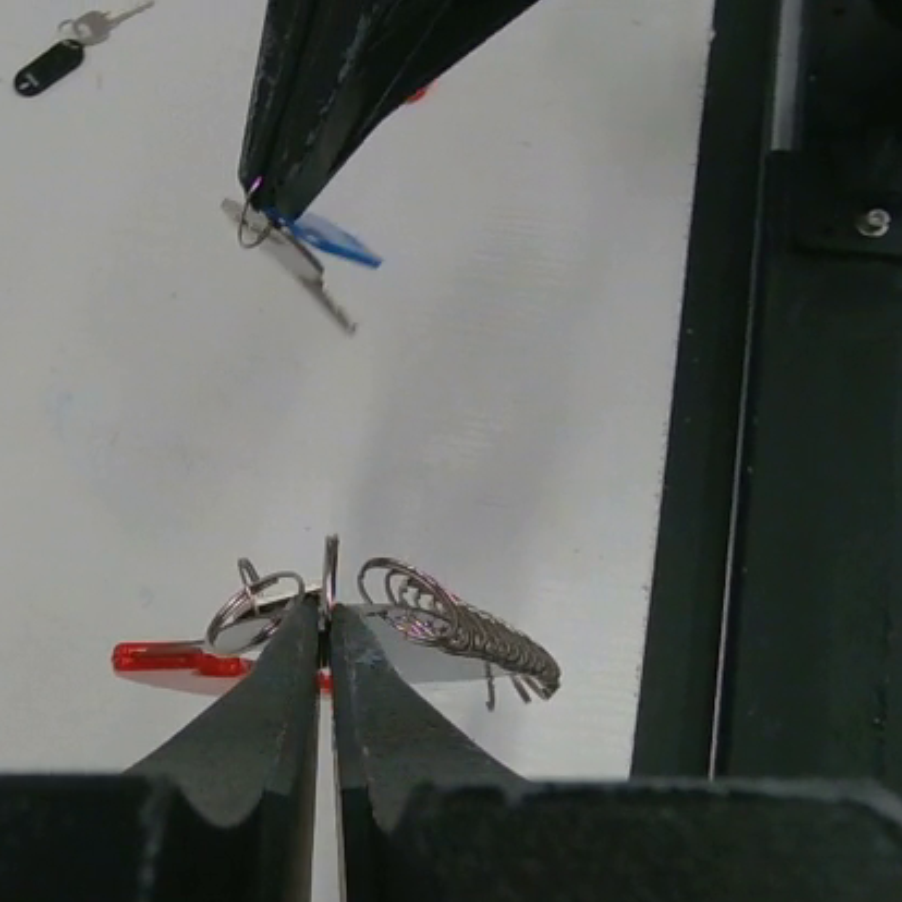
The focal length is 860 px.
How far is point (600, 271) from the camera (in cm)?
43.2
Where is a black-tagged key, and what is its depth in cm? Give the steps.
Pixel: (59, 62)
Opposite edges: (18, 90), (81, 46)
Apparent span = √((81 − 18)² + (90 − 46)²) = 77 px
True span ≈ 4.6 cm
Distance from the camera = focal length × true span / apparent span = 860 × 4.6 / 77 = 51.4 cm
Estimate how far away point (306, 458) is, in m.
0.418
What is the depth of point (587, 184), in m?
0.448
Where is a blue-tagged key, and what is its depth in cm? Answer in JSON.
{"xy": [321, 232], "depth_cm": 45.3}
